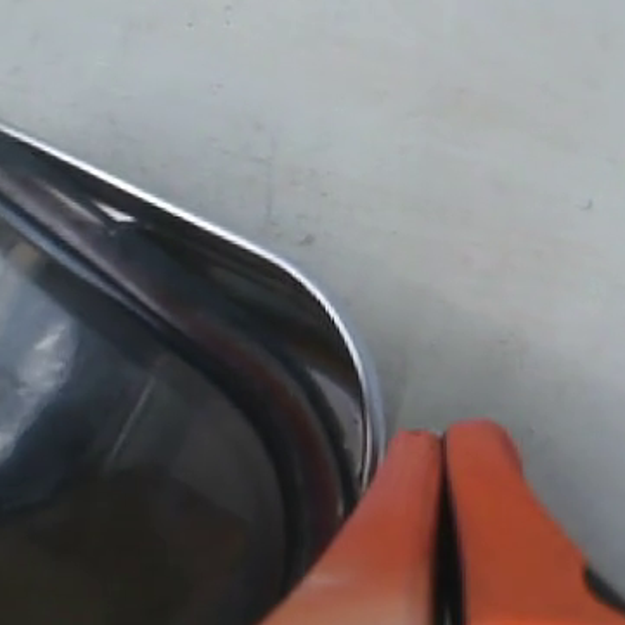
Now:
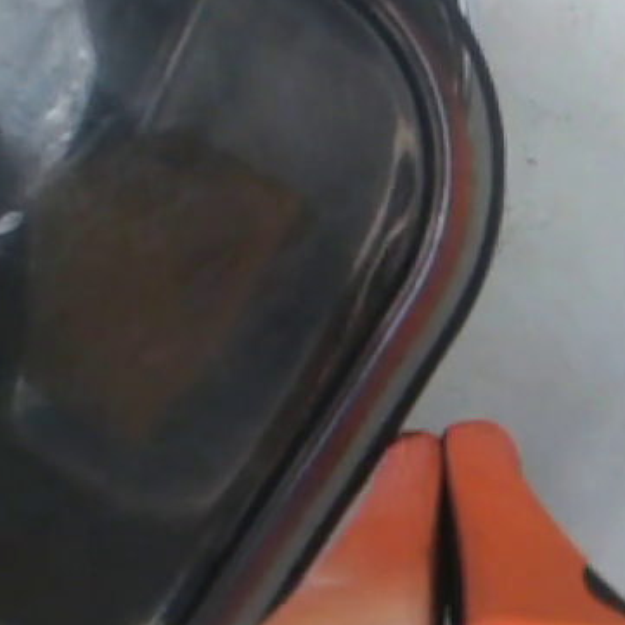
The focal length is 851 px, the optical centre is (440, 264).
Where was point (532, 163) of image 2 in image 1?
hidden
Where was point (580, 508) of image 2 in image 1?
out of view
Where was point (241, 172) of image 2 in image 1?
[190, 507]
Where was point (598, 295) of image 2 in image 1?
out of view
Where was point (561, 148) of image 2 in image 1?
hidden
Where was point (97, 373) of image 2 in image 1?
out of view
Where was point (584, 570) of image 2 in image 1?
on the gripper
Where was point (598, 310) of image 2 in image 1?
out of view
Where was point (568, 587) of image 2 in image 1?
on the gripper
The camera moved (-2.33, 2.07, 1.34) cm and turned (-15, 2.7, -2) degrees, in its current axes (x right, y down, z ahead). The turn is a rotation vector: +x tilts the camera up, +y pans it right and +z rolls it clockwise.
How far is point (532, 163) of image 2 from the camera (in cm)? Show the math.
In image 1: hidden, so can't triangulate
Estimated depth ≈ 18.5 cm
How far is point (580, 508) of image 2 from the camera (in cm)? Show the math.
In image 1: out of view, so can't triangulate
Estimated depth ≈ 18.5 cm
